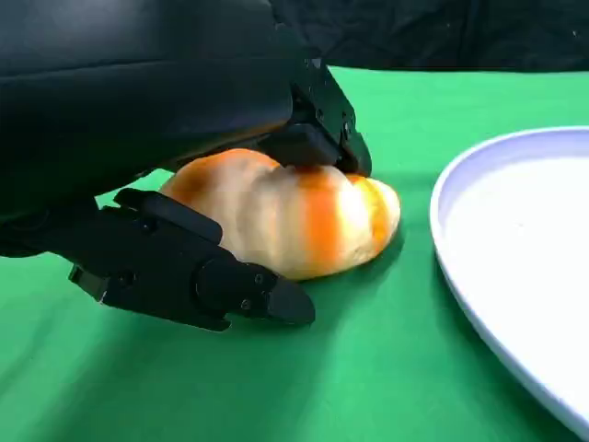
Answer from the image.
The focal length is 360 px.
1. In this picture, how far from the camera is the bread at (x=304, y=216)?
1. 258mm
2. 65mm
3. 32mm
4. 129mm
4.
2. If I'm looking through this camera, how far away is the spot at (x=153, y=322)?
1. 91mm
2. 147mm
2.
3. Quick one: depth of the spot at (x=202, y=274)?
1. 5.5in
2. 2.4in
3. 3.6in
3.
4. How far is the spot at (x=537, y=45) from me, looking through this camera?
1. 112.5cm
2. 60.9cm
2.
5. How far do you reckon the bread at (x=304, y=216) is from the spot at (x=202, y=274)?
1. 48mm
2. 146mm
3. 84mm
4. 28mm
1.
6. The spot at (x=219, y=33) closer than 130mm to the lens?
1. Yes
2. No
1.
